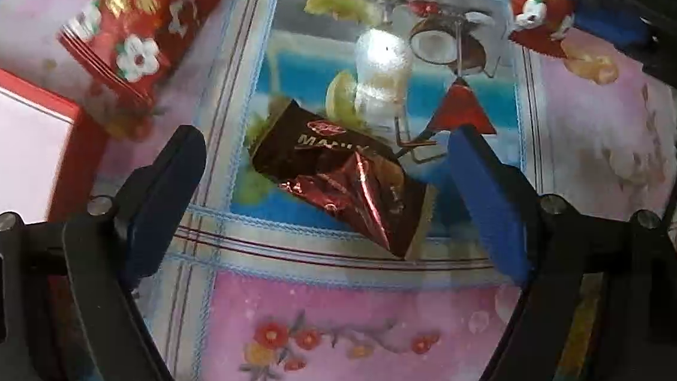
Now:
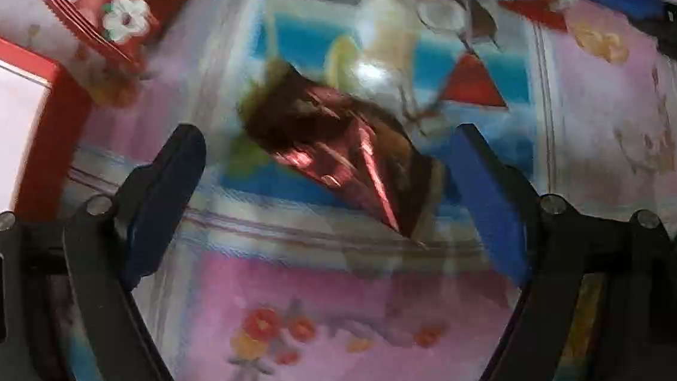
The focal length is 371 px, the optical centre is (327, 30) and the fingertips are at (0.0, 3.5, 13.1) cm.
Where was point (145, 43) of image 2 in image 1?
[157, 81]
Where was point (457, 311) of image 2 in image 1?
[450, 321]
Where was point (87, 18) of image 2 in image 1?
[101, 57]
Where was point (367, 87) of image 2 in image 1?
[364, 120]
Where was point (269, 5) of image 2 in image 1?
[272, 43]
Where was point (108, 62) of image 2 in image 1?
[121, 98]
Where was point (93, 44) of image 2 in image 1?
[107, 81]
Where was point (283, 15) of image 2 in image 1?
[286, 52]
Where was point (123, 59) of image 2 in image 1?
[136, 96]
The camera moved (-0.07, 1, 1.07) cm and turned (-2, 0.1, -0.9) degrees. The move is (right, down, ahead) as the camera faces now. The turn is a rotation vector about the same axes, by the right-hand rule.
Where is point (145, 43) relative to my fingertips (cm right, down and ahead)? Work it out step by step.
Same point in image 1: (157, 81)
Lens distortion: too large to triangulate
Estimated depth ≈ 12.6 cm
Right of the camera ≈ -6.8 cm
Down from the camera ≈ 0.5 cm
Offset = (right, down, depth) − fingertips = (-6.8, 0.5, 12.6) − (0.0, 3.5, 13.1) = (-6.8, -3.0, -0.5) cm
Would the fingertips close on that exact spot? no
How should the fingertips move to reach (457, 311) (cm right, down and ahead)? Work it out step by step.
Same point in image 1: (450, 321)
Lens distortion: large, but it has little effect on this depth
With the camera's turn undone = (450, 321) rotated by (2, -0.1, 0.9) degrees = (442, 302)
Parallax in x = 442 − 457 = -15 px
Pixels from centre = 442 − 327 = 115 px
Depth = (focal length × move right − pixels from centre × move ahead) / parallax = (371 × (-0.07) − 115 × 1.07) / (-15) = (-25.97 − 123.05) / (-15) = -149.02 / (-15) = 9.9 cm
Right of the camera ≈ 4.7 cm
Down from the camera ≈ 10.2 cm
Offset = (right, down, depth) − fingertips = (4.7, 10.2, 9.9) − (0.0, 3.5, 13.1) = (4.7, 6.7, -3.2) cm
Would the fingertips close on that exact spot? no
